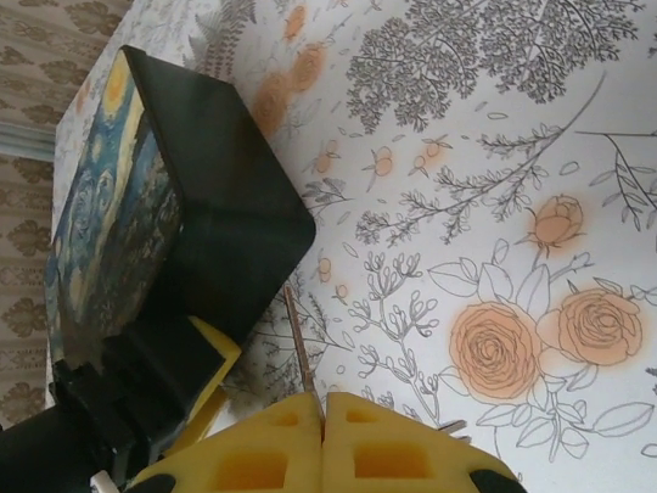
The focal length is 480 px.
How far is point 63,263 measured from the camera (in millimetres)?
370

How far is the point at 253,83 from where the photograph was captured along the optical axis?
344 mm

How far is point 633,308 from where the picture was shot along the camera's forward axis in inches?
6.26

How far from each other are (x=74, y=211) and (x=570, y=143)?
333mm

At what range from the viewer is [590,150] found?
172 millimetres

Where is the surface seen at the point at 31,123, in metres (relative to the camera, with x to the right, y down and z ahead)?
(-0.539, -0.223, 0.833)

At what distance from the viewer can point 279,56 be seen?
0.322 meters

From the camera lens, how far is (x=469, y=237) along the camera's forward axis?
0.675ft

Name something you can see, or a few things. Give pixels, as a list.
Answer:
- key (301,346)

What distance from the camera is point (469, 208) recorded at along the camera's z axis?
20.7 centimetres

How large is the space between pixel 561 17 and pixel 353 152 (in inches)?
4.58

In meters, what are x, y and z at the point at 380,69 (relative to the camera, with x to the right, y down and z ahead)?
(0.027, -0.094, 0.252)

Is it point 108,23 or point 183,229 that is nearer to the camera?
point 183,229

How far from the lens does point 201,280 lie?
251mm

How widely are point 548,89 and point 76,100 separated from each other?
0.749 meters

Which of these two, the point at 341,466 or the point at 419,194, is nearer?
the point at 341,466

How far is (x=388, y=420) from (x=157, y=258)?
18.3cm

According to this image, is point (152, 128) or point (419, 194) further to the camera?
point (152, 128)
